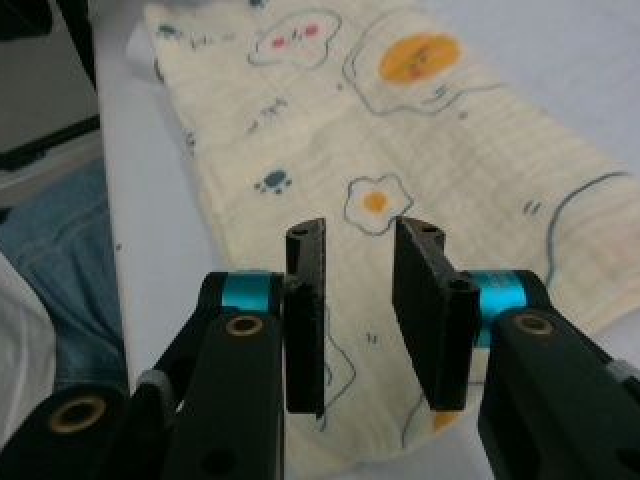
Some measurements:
Where along the depth axis is the cloth at x=413, y=151, counting from the camera? Give it in inches. A rough figure will do.
7
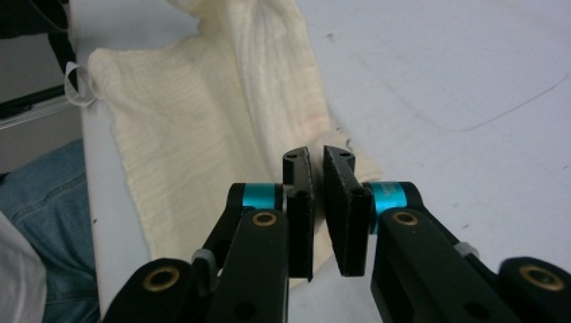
Where along the depth axis is the cloth at x=201, y=135, counting from the camera? Give it in inches. A rough figure will do.
10
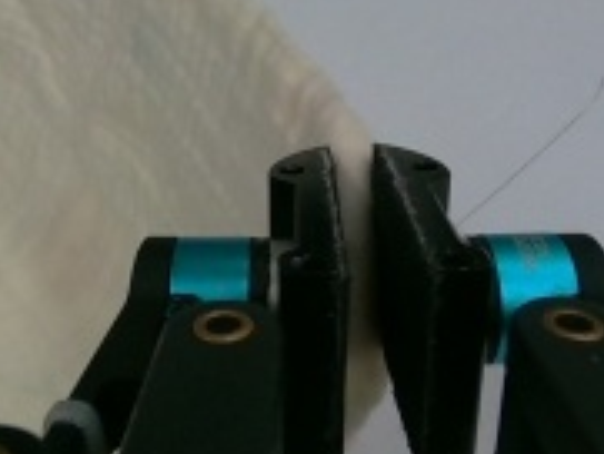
Where along the depth axis is the spot at x=298, y=168, counting from the camera? Give it in inches. A rough figure will do.
4
